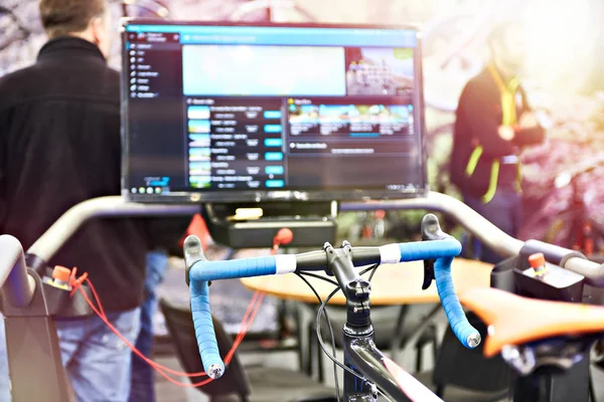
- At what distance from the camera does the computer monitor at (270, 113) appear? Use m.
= 1.533
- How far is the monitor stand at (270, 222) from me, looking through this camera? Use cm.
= 150.4
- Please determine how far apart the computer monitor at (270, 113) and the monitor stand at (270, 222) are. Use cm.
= 20.0
